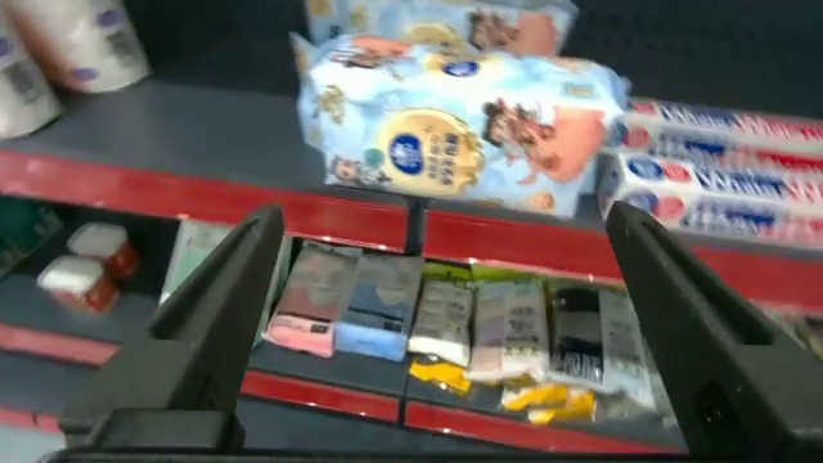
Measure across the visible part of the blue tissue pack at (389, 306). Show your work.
Physical size ≈ 10.9 cm
Edges: (351, 298), (413, 311)
Size in the image = √((413 - 351)² + (311 - 298)²) = 63 px
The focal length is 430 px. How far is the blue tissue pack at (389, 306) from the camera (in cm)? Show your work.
Distance from the camera = focal length · physical size / size in the image = 430 · 10.9 / 63 = 74.4 cm
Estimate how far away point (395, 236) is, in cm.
36.2
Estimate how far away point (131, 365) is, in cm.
7.3
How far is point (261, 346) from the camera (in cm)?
71.2
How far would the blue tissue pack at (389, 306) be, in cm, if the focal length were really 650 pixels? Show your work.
Distance from the camera = focal length · physical size / size in the image = 650 · 10.9 / 63 = 112.5 cm
